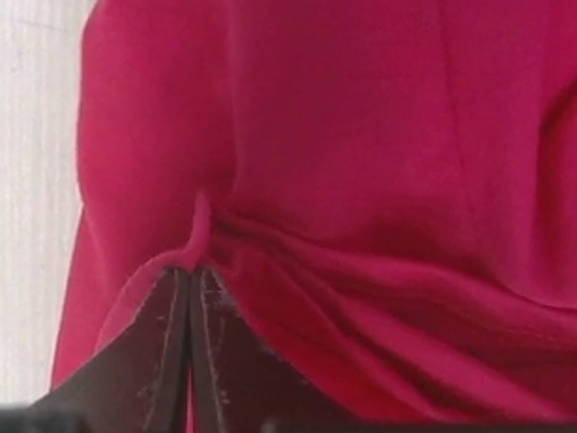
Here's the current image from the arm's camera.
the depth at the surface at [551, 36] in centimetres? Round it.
15
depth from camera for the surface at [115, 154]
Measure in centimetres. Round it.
17
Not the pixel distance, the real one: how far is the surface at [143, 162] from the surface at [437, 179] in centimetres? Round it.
7
